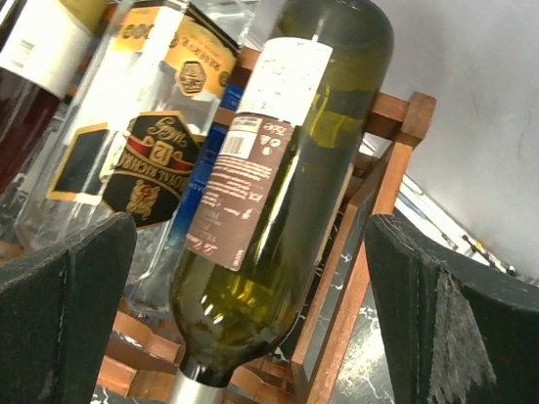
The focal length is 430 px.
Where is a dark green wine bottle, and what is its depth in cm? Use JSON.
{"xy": [264, 215], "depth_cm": 21.1}
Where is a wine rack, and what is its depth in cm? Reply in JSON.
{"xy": [258, 380], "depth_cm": 26.8}
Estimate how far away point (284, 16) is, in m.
0.240
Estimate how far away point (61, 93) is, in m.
0.268
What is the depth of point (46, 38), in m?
0.249
